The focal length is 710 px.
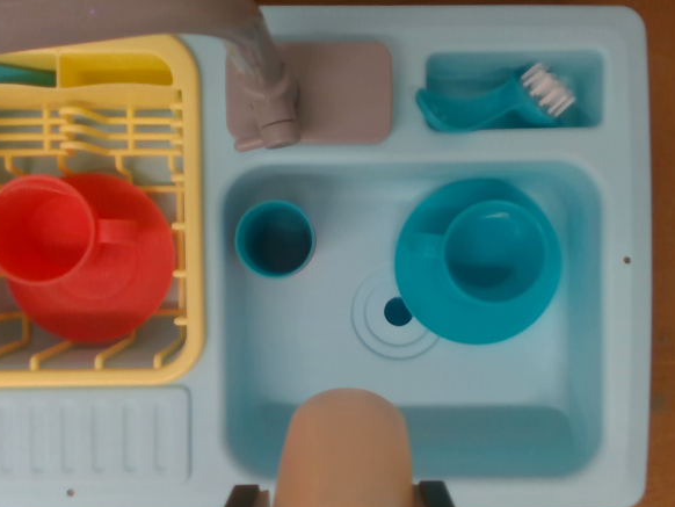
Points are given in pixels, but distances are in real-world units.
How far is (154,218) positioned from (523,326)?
227mm

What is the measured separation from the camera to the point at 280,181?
424 mm

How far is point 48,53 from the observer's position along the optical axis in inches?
14.63

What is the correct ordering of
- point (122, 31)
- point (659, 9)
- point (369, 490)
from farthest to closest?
point (659, 9) → point (122, 31) → point (369, 490)

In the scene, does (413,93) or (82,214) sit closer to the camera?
(413,93)

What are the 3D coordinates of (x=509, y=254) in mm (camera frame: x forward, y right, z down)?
(424, 103, 1)

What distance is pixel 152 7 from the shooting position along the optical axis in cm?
21.3

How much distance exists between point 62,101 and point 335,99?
151 mm

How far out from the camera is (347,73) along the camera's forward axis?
357 millimetres

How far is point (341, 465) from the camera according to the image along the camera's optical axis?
14.2 centimetres

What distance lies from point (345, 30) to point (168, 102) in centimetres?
10.3

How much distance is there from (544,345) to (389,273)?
10.4 centimetres

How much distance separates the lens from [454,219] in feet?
1.389

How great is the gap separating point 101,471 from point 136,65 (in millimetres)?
216

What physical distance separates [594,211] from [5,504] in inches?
13.88

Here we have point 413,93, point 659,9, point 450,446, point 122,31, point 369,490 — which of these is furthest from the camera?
point 659,9

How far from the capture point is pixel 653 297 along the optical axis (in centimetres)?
47.0

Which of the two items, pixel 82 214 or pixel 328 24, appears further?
pixel 82 214

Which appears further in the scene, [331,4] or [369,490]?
[331,4]

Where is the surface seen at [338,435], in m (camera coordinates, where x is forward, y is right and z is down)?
(0.155, 0.000, 0.040)

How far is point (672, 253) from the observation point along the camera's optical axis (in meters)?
0.468

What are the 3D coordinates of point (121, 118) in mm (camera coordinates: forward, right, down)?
(409, -123, -77)

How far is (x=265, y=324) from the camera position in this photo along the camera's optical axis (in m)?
0.433
